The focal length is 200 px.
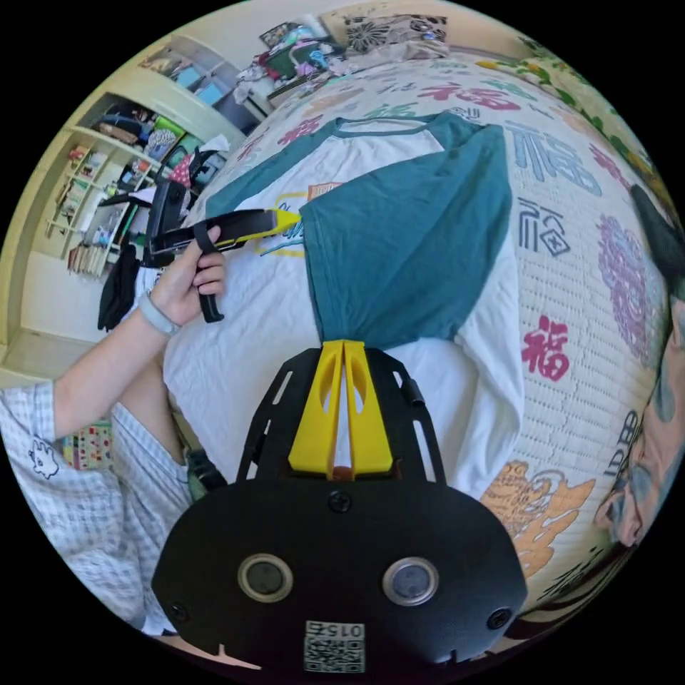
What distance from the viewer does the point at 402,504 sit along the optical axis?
4.3 centimetres

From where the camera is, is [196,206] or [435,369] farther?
[196,206]

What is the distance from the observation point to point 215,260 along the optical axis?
197 millimetres

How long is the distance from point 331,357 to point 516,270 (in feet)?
0.513

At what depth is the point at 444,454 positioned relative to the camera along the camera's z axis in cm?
13.0

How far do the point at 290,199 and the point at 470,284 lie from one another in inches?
10.38

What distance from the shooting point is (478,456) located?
11.9 centimetres

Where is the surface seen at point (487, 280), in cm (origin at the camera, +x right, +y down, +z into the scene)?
(11.0, -5.3, 12.7)

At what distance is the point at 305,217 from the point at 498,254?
0.695 feet

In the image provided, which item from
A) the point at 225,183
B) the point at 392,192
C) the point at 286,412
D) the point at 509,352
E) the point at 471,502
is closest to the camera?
the point at 471,502

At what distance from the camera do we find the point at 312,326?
0.631ft

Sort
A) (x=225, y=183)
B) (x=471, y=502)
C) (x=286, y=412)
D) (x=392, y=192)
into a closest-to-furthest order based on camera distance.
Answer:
1. (x=471, y=502)
2. (x=286, y=412)
3. (x=392, y=192)
4. (x=225, y=183)

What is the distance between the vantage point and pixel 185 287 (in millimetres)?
185

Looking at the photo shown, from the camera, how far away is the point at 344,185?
0.195 metres

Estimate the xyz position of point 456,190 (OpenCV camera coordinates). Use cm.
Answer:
(10.6, -15.2, 13.9)

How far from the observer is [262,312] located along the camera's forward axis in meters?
0.224

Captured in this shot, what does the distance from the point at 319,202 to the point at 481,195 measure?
18.3cm

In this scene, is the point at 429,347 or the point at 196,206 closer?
the point at 429,347

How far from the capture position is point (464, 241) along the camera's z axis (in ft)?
0.447

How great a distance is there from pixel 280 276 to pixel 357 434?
207mm

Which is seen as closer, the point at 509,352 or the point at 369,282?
the point at 509,352

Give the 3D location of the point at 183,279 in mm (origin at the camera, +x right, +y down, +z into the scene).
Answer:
(-184, -79, 177)

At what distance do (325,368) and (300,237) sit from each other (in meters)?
0.189
